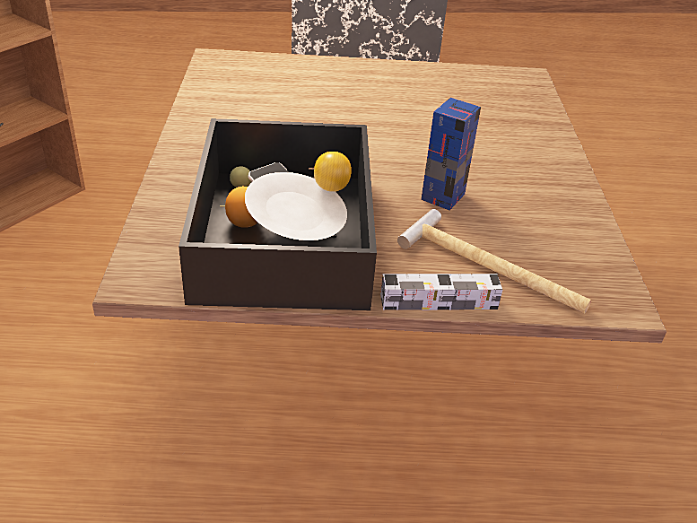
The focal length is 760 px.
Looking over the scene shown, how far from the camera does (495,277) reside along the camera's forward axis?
1244 mm

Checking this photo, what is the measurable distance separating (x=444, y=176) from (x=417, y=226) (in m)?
0.125

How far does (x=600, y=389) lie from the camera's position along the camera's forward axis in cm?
204.9

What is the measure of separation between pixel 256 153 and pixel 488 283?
545 mm

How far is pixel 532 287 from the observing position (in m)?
1.284

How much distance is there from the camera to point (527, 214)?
4.823 feet

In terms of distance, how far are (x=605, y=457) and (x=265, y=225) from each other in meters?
1.137

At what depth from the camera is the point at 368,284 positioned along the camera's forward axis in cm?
119.5

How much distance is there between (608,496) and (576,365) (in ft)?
1.384

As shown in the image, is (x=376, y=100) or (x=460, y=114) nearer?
(x=460, y=114)

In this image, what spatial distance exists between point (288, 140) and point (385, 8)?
1256 millimetres

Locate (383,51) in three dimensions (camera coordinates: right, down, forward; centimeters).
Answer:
(12.2, -73.3, 263.6)

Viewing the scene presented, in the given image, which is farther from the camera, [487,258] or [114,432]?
[114,432]

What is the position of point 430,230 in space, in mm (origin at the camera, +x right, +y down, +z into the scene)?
(148, -57, 1371)

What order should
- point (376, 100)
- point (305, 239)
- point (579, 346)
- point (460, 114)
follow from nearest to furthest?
1. point (305, 239)
2. point (460, 114)
3. point (376, 100)
4. point (579, 346)

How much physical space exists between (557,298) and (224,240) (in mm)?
584

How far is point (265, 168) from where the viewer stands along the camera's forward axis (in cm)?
137.5

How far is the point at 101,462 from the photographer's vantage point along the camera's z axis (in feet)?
5.829

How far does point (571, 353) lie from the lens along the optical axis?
2.152 meters

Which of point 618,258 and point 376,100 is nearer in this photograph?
point 618,258

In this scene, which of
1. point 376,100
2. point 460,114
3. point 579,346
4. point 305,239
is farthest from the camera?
point 579,346

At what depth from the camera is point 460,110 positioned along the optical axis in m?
1.374

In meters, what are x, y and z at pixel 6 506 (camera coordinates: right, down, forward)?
(-0.758, 0.543, 1.674)
